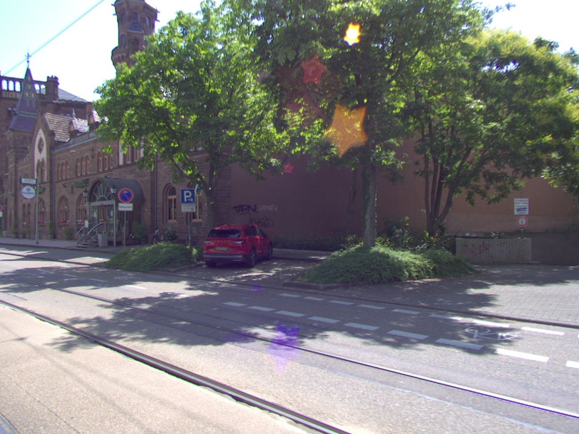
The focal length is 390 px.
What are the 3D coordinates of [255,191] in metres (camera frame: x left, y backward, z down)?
(1.98, -22.67, -1.41)

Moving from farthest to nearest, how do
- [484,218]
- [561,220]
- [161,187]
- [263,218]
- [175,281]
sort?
[561,220], [484,218], [161,187], [263,218], [175,281]

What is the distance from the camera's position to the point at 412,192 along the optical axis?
27.6m

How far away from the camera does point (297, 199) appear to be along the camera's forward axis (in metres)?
23.8

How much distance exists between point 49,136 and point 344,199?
93.0ft

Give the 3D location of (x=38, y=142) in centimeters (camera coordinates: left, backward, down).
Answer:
(2476, -3772, -717)

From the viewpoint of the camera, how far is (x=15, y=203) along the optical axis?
42232mm

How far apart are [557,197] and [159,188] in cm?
3193

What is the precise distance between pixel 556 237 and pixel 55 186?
4255 centimetres

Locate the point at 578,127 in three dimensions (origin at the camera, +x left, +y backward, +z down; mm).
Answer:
(-10485, -15006, -3168)

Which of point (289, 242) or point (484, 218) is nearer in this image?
point (289, 242)

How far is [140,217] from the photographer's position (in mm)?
26345

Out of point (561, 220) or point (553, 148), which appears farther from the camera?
point (561, 220)

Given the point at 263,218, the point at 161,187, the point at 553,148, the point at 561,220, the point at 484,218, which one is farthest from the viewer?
the point at 561,220

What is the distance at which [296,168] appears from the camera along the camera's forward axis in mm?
23837

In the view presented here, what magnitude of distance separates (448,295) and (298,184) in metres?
15.7

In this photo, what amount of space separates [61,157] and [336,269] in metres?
33.4

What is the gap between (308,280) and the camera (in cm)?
1019

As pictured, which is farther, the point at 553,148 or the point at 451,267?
the point at 553,148

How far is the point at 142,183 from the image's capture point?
25.5 meters

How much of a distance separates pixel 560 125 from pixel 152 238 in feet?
64.9

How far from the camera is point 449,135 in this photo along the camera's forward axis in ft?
56.1

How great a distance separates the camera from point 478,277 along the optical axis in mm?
11147
